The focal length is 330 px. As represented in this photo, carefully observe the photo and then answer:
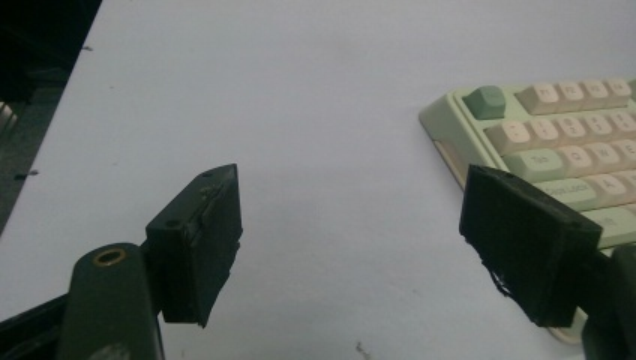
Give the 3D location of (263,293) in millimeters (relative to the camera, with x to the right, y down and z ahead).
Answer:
(-24, 49, 141)

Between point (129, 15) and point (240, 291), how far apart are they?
0.27 m

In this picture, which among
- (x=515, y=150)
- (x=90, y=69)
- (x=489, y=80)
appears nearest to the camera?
(x=515, y=150)

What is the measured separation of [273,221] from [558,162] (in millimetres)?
149

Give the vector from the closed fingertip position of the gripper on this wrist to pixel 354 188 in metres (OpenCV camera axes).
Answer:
(0.011, 0.003, 0.073)

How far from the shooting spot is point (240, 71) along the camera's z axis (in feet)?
0.79

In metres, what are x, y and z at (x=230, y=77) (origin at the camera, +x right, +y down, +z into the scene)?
(-0.064, -0.075, 0.236)

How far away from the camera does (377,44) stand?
0.29 metres

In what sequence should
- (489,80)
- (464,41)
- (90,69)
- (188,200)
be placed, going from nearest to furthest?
(188,200), (90,69), (489,80), (464,41)

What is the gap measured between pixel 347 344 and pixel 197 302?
8.3cm

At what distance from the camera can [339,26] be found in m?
0.30

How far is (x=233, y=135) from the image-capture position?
0.658 ft

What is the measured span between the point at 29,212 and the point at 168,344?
3.87 inches

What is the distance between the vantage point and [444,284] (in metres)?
0.15

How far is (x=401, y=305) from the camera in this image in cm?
14.4

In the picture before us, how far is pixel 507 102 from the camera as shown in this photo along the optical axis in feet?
0.65

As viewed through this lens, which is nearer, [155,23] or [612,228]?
[612,228]

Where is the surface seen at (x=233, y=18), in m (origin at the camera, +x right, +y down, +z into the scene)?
(-0.076, -0.145, 0.290)

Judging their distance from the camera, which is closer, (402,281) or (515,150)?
(402,281)

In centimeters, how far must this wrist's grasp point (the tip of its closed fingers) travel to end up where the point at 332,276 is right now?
5.6

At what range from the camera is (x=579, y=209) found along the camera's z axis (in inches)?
6.04

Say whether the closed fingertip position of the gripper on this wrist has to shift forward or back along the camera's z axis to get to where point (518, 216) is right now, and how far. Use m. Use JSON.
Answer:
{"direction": "back", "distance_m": 0.033}

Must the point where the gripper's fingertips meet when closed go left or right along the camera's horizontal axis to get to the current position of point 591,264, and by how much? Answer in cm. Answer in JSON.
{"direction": "right", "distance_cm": 4.6}

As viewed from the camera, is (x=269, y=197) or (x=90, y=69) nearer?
(x=269, y=197)

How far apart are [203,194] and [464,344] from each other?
125 mm

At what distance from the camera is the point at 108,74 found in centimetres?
22.6

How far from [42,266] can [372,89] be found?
21.8 centimetres
